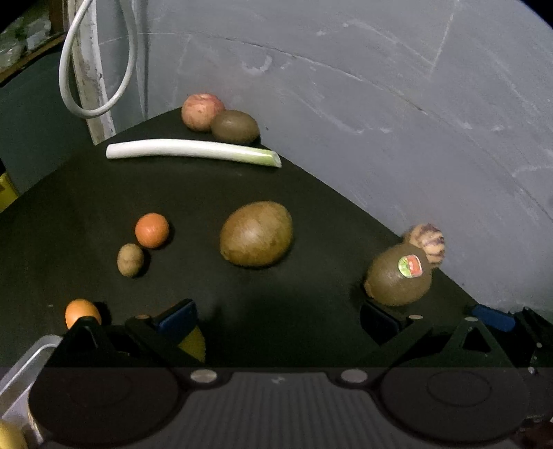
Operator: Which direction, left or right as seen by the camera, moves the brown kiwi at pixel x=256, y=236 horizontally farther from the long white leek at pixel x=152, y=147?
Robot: right
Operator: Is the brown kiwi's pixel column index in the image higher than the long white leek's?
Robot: yes
